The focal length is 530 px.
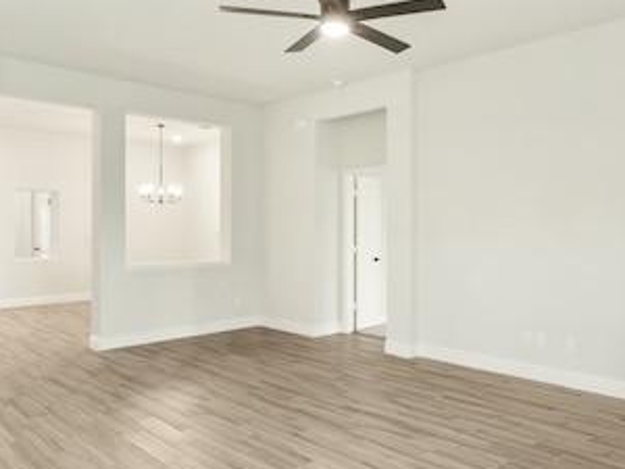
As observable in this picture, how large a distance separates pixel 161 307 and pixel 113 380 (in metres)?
1.77

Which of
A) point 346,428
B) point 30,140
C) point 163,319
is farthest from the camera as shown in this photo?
point 30,140

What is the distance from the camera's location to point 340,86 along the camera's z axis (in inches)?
255

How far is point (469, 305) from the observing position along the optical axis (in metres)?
5.33

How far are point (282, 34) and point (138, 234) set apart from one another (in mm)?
7847

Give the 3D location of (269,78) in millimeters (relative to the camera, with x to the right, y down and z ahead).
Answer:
(-453, -1815, 6162)

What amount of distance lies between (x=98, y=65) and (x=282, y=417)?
428 centimetres

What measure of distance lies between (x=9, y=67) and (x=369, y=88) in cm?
381

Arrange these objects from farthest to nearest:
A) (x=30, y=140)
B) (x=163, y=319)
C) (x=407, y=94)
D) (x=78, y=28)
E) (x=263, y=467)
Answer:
1. (x=30, y=140)
2. (x=163, y=319)
3. (x=407, y=94)
4. (x=78, y=28)
5. (x=263, y=467)

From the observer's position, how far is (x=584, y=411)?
3.93 m

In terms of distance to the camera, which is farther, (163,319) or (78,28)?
(163,319)

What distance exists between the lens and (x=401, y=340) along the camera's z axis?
581cm

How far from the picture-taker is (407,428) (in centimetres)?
374

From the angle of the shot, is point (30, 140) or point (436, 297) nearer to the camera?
point (436, 297)

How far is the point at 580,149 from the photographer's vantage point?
4441mm

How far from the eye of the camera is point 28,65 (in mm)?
5884

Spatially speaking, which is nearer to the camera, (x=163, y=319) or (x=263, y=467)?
(x=263, y=467)

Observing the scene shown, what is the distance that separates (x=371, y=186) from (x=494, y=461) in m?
4.86

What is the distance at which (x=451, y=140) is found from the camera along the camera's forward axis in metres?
5.45

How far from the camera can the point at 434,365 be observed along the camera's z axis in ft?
17.8

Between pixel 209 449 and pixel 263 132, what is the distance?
514cm

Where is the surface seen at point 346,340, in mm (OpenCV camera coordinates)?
(484, 1355, 6752)

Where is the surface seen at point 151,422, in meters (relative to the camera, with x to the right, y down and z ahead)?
(-1.16, 1.38, 4.06)
